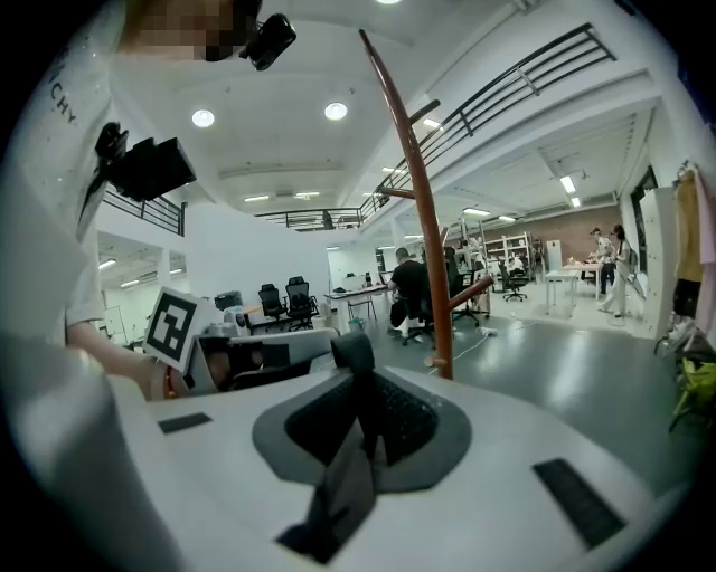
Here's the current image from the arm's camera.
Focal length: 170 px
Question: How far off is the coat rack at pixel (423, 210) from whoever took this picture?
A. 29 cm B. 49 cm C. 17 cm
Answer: A

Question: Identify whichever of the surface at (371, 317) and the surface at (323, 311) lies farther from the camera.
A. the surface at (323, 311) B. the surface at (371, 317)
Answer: B

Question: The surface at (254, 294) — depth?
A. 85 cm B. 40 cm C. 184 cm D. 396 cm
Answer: D

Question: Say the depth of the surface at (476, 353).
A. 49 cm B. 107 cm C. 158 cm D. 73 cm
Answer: C

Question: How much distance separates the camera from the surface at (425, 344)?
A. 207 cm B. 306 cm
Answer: A

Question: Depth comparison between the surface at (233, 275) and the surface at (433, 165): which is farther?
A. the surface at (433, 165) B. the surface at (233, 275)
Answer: B

